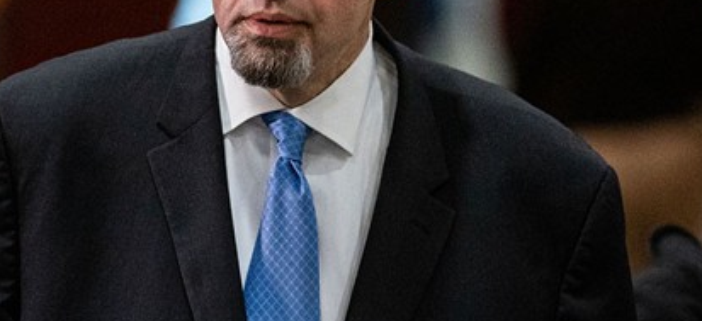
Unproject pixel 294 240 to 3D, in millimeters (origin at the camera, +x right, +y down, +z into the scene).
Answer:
(-70, 100, 6174)

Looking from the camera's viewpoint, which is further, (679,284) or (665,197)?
(665,197)

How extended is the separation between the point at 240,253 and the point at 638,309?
1.08 meters

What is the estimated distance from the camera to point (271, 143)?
6394 millimetres

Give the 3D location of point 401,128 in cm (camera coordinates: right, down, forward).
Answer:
(7, -4, 641)

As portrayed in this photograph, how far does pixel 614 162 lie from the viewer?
49.6ft

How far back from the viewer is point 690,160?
1548 cm

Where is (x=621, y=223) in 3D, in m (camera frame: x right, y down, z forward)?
(0.35, 0.08, 6.45)

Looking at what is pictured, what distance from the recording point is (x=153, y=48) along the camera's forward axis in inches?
258

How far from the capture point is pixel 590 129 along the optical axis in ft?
49.3

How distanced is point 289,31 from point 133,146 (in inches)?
12.1

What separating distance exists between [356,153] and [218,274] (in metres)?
0.36

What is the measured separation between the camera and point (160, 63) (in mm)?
6510

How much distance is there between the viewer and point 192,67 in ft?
21.2

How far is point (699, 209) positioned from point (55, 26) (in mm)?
6880

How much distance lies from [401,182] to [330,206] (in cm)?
10

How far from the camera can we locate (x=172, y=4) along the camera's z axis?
74.5ft

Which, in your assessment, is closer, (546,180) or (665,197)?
(546,180)

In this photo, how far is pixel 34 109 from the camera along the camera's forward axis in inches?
249

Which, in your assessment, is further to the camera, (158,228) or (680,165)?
(680,165)

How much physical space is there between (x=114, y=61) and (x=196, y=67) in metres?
0.12
